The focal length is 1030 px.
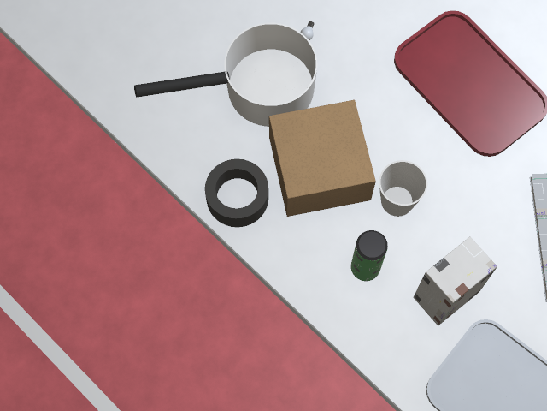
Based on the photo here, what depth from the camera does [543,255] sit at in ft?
6.008

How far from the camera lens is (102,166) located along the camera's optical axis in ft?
8.497

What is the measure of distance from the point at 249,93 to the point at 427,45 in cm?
36.0

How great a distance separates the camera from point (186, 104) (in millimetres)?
1951

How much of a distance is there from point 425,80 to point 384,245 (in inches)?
16.10

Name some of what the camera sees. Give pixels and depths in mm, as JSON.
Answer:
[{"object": "cup", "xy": [402, 187], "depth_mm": 1887}, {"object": "box", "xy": [454, 281], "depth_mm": 1665}]

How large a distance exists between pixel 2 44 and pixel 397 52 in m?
1.211

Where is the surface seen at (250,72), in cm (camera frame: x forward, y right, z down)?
(196.9, -4.3, -25.5)

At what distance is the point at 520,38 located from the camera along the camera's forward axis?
1.999 metres

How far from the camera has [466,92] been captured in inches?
77.00

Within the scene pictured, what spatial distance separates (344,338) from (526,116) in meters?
0.550

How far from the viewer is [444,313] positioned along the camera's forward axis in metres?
1.729

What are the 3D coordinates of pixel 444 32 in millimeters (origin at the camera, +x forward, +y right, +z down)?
(2000, 332, -337)

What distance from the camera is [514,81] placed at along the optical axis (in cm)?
196.3

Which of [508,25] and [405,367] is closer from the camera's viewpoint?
[405,367]

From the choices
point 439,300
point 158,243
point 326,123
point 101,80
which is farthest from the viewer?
point 158,243

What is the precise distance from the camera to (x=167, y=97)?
77.00 inches

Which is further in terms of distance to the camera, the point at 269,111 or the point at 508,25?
the point at 508,25
